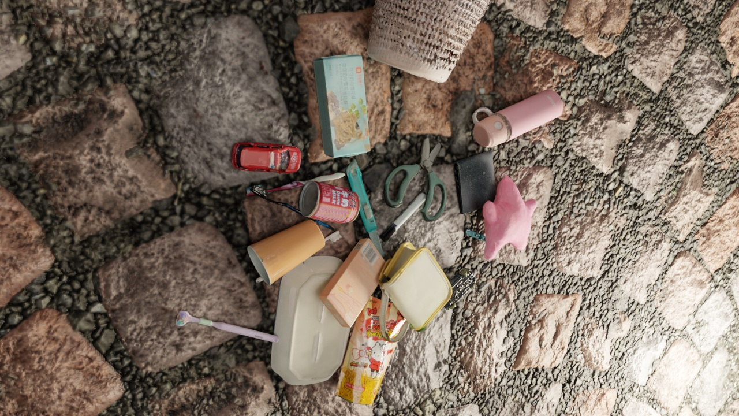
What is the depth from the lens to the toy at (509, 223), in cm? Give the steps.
Opposite edges: (509, 176), (489, 260)
True span across the line of sight: about 18.8 cm
Span in pixels = sqrt((509 - 489)^2 + (260 - 176)^2) = 86 px
Focal length: about 530 px
Distance from the camera = focal length * true span / span in pixels = 530 * 18.8 / 86 = 115.9 cm
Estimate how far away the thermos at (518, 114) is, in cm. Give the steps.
Opposite edges: (472, 132), (563, 107)
True span across the line of sight: about 19.8 cm
Span in pixels = sqrt((563 - 472)^2 + (132 - 107)^2) = 94 px
Distance from the camera = focal length * true span / span in pixels = 530 * 19.8 / 94 = 111.6 cm
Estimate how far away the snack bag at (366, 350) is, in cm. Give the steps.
Opposite edges: (389, 302), (352, 402)
True span across the line of sight: about 21.7 cm
Span in pixels = sqrt((389 - 352)^2 + (402 - 302)^2) = 107 px
Distance from the camera = focal length * true span / span in pixels = 530 * 21.7 / 107 = 107.5 cm
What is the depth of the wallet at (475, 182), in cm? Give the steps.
Opposite edges: (475, 154), (475, 210)
True span across the line of sight: about 11.9 cm
Span in pixels = 210 - 154 = 56 px
Distance from the camera = focal length * true span / span in pixels = 530 * 11.9 / 56 = 112.6 cm
